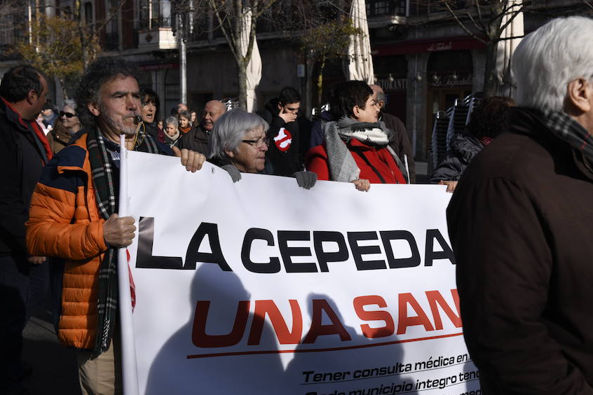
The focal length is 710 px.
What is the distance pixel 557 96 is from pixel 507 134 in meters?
0.16

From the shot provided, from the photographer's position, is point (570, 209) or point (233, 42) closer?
point (570, 209)

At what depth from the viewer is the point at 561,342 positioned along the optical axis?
5.65ft

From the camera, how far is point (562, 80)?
1.71 metres

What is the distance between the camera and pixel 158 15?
1248 inches

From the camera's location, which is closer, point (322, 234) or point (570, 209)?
point (570, 209)

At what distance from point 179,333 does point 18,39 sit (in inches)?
1556

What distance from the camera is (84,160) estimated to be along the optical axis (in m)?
2.75

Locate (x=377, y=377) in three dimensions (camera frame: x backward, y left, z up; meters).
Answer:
(-3.12, -0.36, -0.80)

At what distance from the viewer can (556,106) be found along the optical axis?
5.64 ft

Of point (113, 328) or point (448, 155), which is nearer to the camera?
point (113, 328)

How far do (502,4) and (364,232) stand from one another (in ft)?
24.4

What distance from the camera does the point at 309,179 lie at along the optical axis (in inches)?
134

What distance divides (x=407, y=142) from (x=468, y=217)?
557cm

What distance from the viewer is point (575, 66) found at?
66.8 inches

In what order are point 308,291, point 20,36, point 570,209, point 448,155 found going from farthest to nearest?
1. point 20,36
2. point 448,155
3. point 308,291
4. point 570,209

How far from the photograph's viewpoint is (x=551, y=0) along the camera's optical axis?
18.3 meters

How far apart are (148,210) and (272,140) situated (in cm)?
288

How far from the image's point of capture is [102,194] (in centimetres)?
273

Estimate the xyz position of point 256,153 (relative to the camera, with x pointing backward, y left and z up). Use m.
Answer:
(-3.58, 0.20, 0.23)

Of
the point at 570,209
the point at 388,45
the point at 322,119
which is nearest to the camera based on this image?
the point at 570,209

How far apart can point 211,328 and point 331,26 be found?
17.4 metres

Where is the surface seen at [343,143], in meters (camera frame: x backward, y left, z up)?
(-4.18, -0.28, 0.32)
